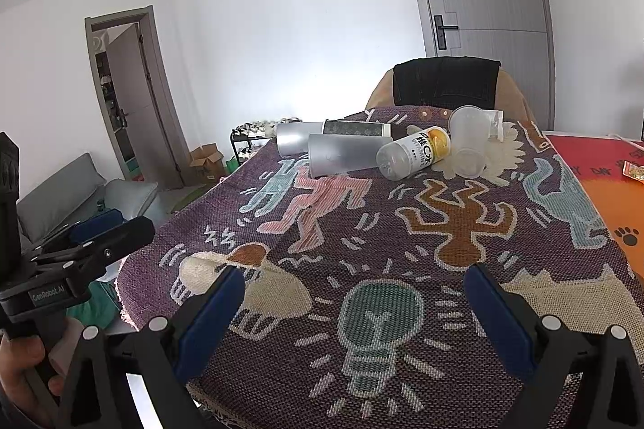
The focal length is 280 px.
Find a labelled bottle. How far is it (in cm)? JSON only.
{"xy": [412, 152], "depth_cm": 43.5}
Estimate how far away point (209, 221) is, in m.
0.440
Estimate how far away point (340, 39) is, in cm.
177.3
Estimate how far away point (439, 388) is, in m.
0.160
